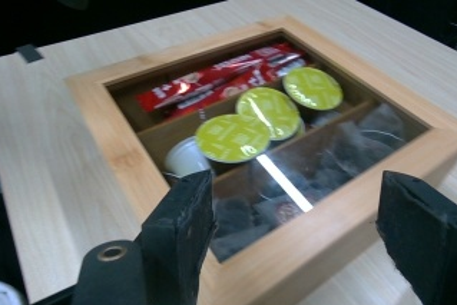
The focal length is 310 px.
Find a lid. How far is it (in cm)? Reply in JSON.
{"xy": [313, 88], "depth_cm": 27.3}
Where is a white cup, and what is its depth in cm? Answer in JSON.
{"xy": [185, 161], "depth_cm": 24.4}
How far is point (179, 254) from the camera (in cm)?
6.9
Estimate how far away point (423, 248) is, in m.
0.076
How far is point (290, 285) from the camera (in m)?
0.172
